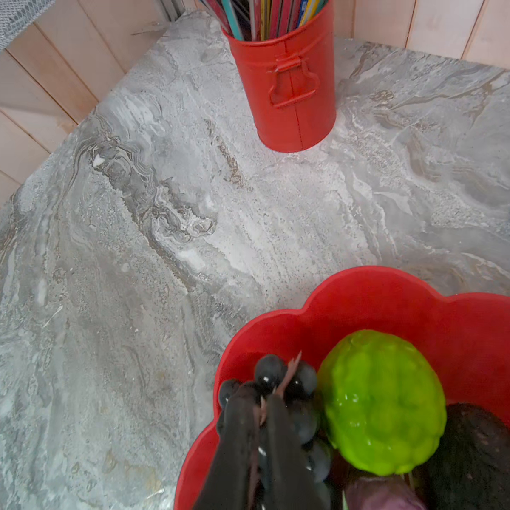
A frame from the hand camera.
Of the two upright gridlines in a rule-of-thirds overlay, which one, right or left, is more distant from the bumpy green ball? left
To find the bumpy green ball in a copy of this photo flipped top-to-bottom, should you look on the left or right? right
